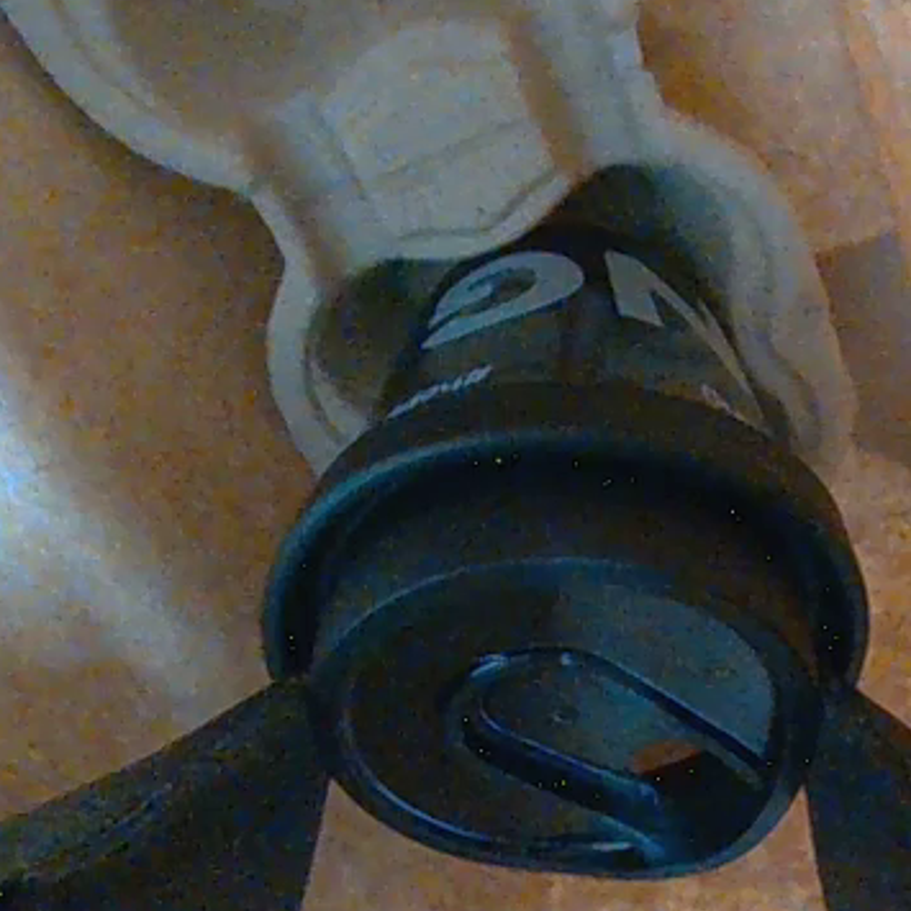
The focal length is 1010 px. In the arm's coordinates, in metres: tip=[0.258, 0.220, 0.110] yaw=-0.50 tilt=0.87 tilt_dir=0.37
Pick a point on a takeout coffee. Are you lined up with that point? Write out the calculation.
Takeout coffee: pixel (573, 642)
Spot straight below the gripper: (566, 685)
Error right in the image ≈ -0.011 m
Error up in the image ≈ 0.013 m
Image right, in the arm's axes = (cos(yaw), sin(yaw)) = (cos(-0.50), sin(-0.50)) = (0.878, -0.479)
Image up, in the arm's axes = (-sin(yaw), cos(yaw)) = (0.479, 0.878)
Move = error right × image right + error up × image up = -0.011 × (0.878, -0.479) + 0.013 × (0.479, 0.878) = (-0.003, 0.017) m
Goal = tip + move = (0.258, 0.220) + (-0.003, 0.017) = (0.255, 0.237) m
Length of the move = √((-0.003)² + 0.017²) = 0.017 m
Lined up (within 0.02 m)? 0.017 < 0.02, so yes
